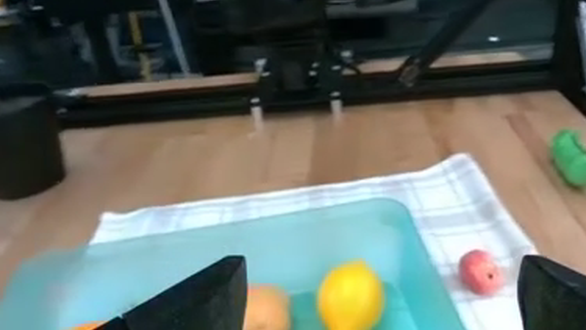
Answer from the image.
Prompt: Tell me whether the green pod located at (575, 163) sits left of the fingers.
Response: No

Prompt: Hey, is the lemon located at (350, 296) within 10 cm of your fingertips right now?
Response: No

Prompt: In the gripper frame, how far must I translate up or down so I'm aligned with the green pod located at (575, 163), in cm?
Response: Down 7.7 cm

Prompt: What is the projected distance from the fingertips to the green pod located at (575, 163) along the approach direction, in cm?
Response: 35.4 cm

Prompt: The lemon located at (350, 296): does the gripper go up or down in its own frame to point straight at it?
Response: Down

